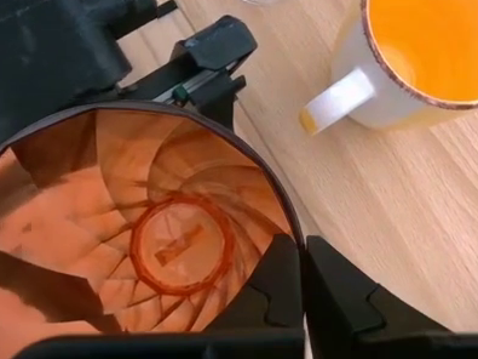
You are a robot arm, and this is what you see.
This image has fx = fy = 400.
Does the handle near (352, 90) have to move left or right to be centred horizontally in the picture? left
Looking at the picture, would you say the handle is left or right of the mug? left
